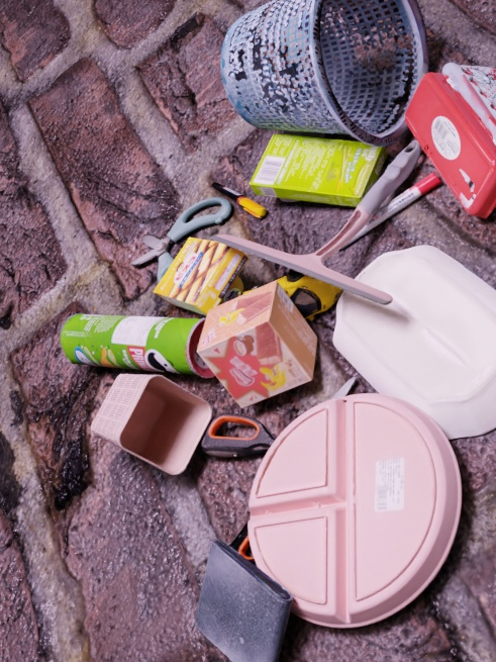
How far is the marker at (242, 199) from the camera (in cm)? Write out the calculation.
Edge pixels: (211, 183), (266, 216)
Real size parallel to the image plane ≈ 8.6 cm
Apparent size = √((266 − 211)² + (216 − 183)²) = 64 px
Focal length ≈ 930 px
Depth = focal length × real size / apparent size = 930 × 8.6 / 64 = 125.0 cm
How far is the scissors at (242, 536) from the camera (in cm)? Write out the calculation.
Edge pixels: (354, 375), (246, 559)
Real size parallel to the image plane ≈ 22.7 cm
Apparent size = √((354 − 246)² + (559 − 375)²) = 213 px
Depth = focal length × real size / apparent size = 930 × 22.7 / 213 = 99.1 cm
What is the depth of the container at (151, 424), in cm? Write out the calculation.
Edge pixels: (107, 393), (199, 442)
Real size parallel to the image plane ≈ 12.0 cm
Apparent size = √((199 − 107)² + (442 − 393)²) = 104 px
Depth = focal length × real size / apparent size = 930 × 12.0 / 104 = 107.3 cm
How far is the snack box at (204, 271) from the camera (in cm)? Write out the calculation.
Edge pixels: (215, 241), (183, 308)
Real size parallel to the image plane ≈ 9.2 cm
Apparent size = √((215 − 183)² + (308 − 241)²) = 74 px
Depth = focal length × real size / apparent size = 930 × 9.2 / 74 = 115.6 cm
